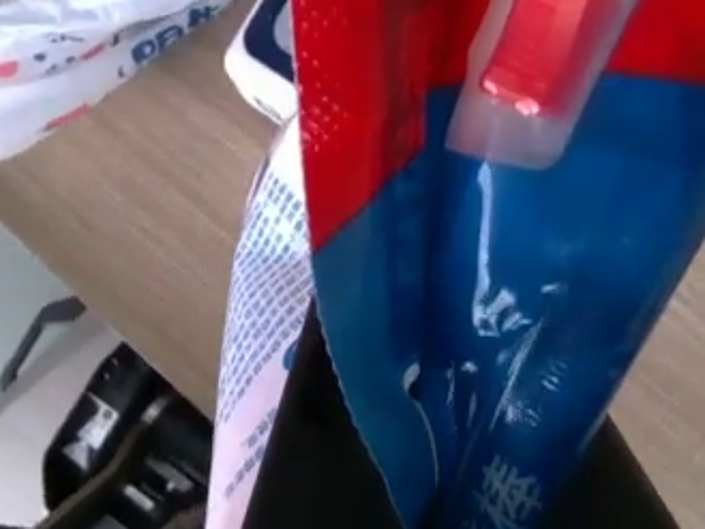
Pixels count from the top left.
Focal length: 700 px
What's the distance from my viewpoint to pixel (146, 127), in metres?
Pixel (146, 127) sits about 0.408 m away.
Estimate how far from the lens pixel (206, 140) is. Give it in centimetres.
40.1 cm, roughly.
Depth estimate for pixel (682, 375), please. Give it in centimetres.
Its depth is about 34.9 cm.
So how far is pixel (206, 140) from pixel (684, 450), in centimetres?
About 30.3 cm.
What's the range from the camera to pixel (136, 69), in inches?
It's 15.9 in away.
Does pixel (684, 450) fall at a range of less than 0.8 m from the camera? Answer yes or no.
Yes.
